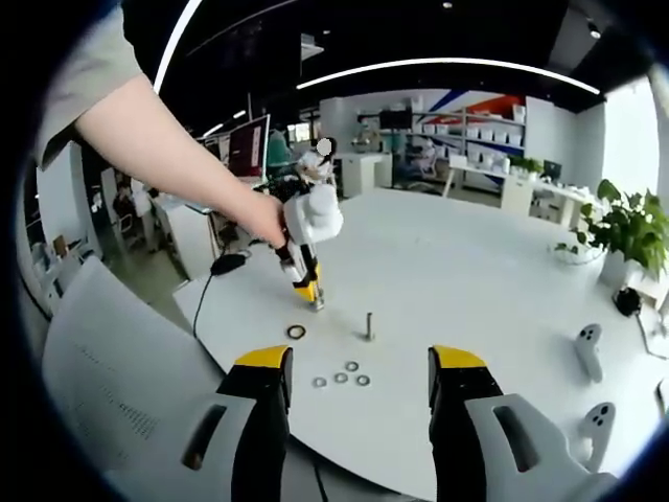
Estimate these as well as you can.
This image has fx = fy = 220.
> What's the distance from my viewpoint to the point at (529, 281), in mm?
Close to 423 mm.
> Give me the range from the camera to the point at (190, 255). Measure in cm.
Close to 163.4 cm.
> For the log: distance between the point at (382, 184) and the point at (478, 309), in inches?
About 153.7 in.
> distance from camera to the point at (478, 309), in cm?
I'd say 37.4 cm.
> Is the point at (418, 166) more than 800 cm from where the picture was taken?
nope
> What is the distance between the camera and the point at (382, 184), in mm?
4012 mm, roughly.
